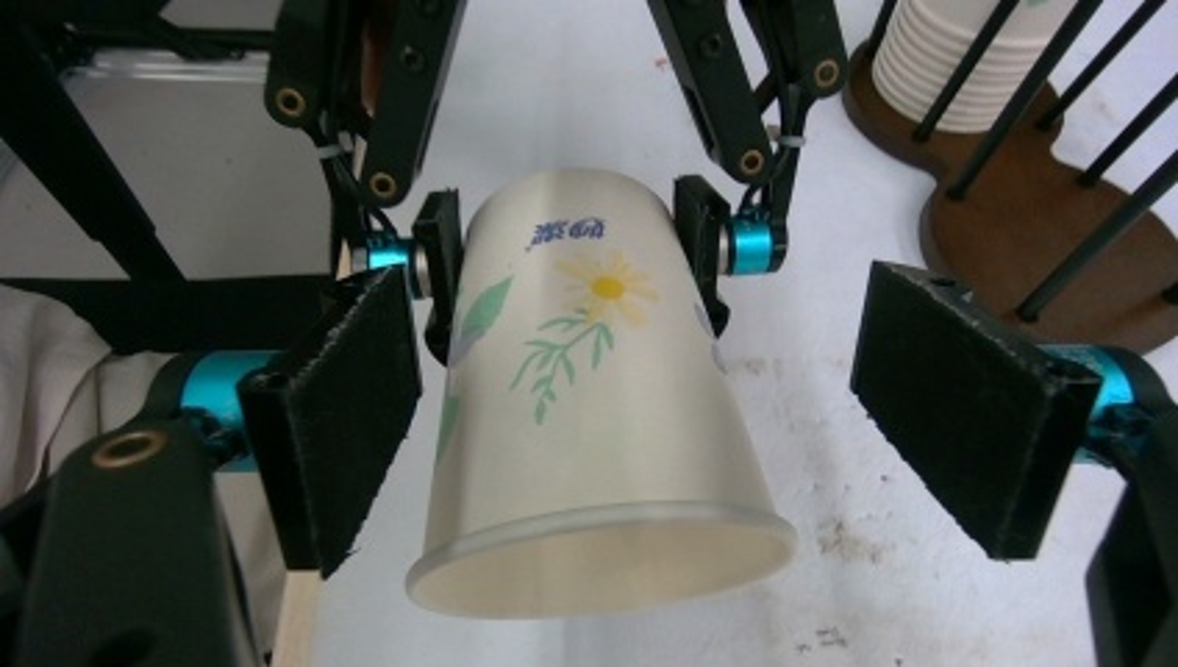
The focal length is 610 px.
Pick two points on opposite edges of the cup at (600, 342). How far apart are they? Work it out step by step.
Physical size ≈ 9.9 cm
Opposite edges: (600, 170), (600, 612)
Apparent size = 612 − 170 = 442 px
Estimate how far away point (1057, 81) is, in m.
0.332
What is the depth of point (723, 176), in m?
0.288
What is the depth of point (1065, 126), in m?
0.311
